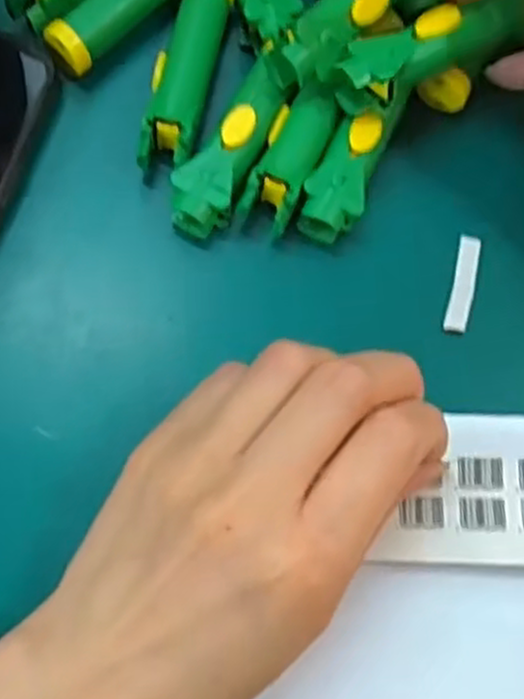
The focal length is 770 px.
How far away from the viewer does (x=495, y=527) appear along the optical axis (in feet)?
0.85

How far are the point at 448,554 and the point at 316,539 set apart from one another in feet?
0.26

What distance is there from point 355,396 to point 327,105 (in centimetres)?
12.8

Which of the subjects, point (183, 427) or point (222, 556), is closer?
point (222, 556)

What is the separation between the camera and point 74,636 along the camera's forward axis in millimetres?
215

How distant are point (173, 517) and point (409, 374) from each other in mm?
81

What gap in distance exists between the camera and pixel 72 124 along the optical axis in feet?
0.95

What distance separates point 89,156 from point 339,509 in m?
0.17

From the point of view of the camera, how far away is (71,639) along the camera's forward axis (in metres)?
0.21

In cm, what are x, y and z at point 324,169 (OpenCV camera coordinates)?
(2.2, -6.4, 27.7)

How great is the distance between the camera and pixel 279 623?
19.6 centimetres

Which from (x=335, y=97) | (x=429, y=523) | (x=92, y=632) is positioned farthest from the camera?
(x=335, y=97)

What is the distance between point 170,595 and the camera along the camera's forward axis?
0.655ft

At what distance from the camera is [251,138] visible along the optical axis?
27.9 centimetres

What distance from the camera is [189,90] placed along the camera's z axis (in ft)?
0.93

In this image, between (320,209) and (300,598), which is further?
(320,209)

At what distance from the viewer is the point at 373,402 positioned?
0.682ft

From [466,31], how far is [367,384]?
144 mm

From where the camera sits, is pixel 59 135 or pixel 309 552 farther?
pixel 59 135

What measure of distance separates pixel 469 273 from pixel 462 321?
19 millimetres

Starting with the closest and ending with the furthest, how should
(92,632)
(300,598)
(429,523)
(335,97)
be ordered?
1. (300,598)
2. (92,632)
3. (429,523)
4. (335,97)

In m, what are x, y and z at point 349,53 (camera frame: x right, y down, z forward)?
(0.030, -0.104, 0.272)

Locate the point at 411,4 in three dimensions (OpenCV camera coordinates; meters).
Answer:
(0.056, -0.129, 0.293)
